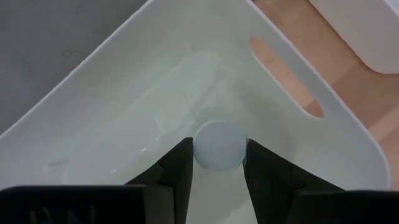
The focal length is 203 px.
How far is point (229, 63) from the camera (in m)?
0.168
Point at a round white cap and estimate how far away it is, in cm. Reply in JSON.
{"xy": [218, 144], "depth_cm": 9.8}
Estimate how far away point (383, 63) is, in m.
0.151
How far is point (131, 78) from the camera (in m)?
0.151
